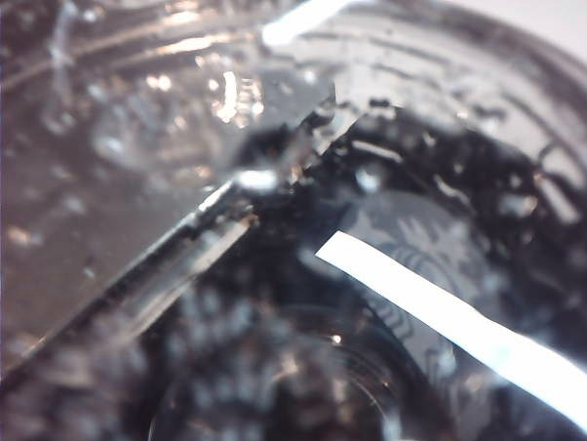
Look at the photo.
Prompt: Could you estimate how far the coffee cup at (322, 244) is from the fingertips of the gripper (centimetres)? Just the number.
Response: 8.6

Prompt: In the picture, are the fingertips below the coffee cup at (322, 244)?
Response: yes

